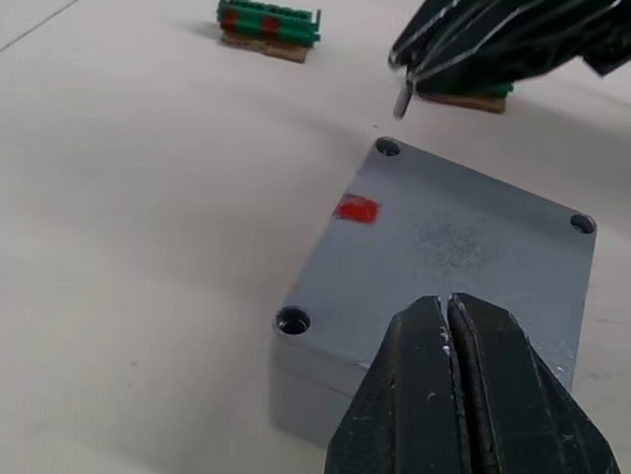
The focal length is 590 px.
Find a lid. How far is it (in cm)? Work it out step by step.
Position in the image: (449, 239)
Endpoints: (324, 232), (580, 334)
Span in pixels = √((580 − 324)² + (334 − 232)²) = 276 px
Physical span ≈ 7.2 cm
Depth = focal length × physical span / span in pixels = 590 × 7.2 / 276 = 15.4 cm
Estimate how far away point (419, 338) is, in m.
0.08
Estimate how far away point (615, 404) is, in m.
0.21
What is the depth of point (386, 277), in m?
0.15
